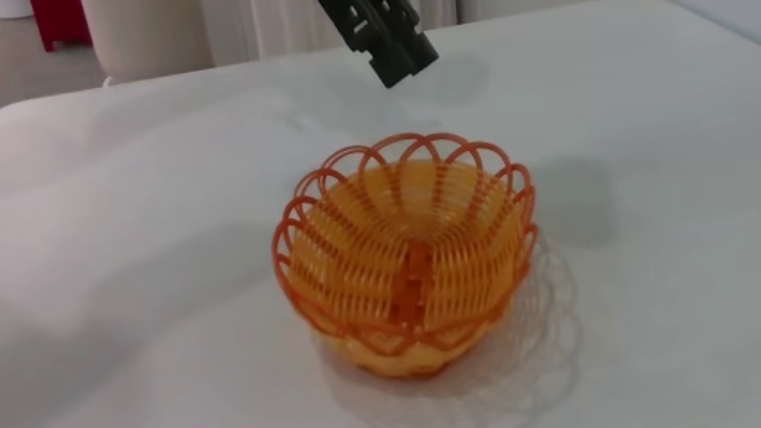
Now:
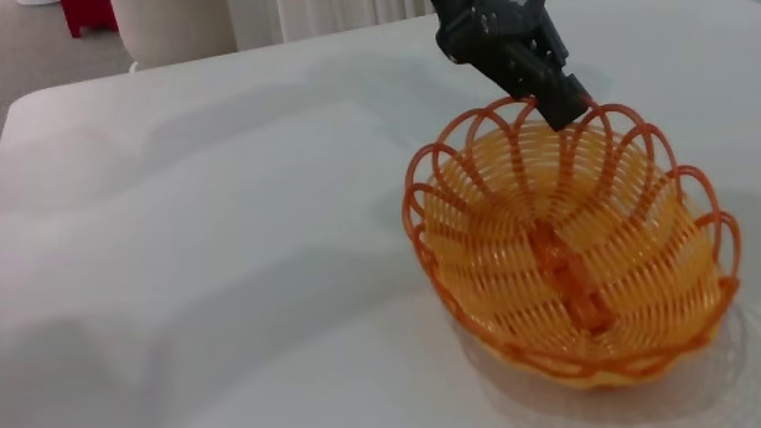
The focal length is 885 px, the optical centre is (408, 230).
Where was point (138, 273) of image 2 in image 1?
[114, 284]
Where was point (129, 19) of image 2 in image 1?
[104, 35]
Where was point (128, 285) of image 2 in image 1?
[104, 295]
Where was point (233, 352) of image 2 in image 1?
[209, 362]
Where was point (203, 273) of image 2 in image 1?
[179, 284]
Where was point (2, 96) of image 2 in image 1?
out of view
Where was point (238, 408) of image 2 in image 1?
[213, 417]
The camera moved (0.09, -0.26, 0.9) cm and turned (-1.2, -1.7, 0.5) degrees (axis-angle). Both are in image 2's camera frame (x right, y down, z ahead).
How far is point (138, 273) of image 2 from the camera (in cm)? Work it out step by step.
In image 1: (114, 284)
Lens distortion: small
With the camera's turn undone = (114, 284) rotated by (1.2, 1.7, -0.5) degrees = (144, 267)
Shift in x = 144 - 138 = 6 px, too small to triangulate
Estimated depth ≈ 47.2 cm
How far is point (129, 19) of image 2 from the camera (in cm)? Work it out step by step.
In image 1: (104, 35)
Lens distortion: small
With the camera's turn undone = (104, 35) rotated by (1.2, 1.7, -0.5) degrees = (130, 20)
Shift in x = 130 - 129 = 1 px, too small to triangulate
Estimated depth ≈ 201.6 cm
